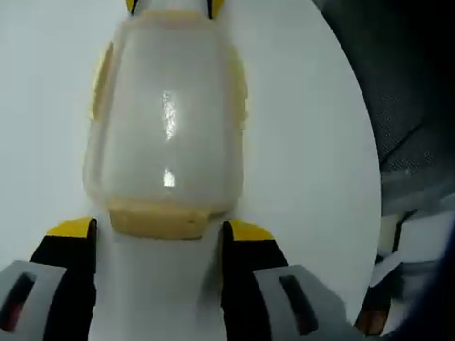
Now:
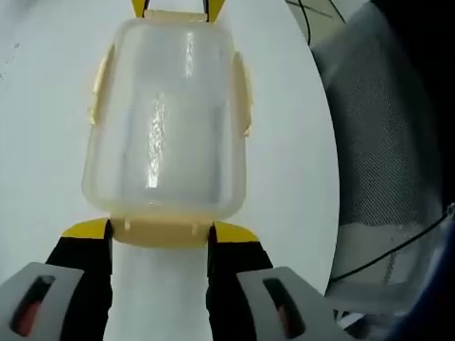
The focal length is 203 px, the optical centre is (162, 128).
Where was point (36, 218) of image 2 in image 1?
[9, 105]
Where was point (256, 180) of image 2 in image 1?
[270, 40]
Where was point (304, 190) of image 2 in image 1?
[322, 61]
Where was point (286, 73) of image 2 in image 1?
out of view
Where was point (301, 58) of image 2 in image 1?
out of view
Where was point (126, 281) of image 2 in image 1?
[123, 164]
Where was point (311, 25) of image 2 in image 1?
hidden
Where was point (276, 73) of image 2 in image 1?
out of view
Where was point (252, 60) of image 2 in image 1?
out of view
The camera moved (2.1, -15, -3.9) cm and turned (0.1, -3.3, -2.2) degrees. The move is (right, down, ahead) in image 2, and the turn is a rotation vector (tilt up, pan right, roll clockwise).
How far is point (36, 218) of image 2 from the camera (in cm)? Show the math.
In image 1: (9, 105)
Lens distortion: too large to triangulate
Depth ~ 21.2 cm
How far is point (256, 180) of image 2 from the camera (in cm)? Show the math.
In image 1: (270, 40)
Lens distortion: too large to triangulate
Depth ~ 21.2 cm
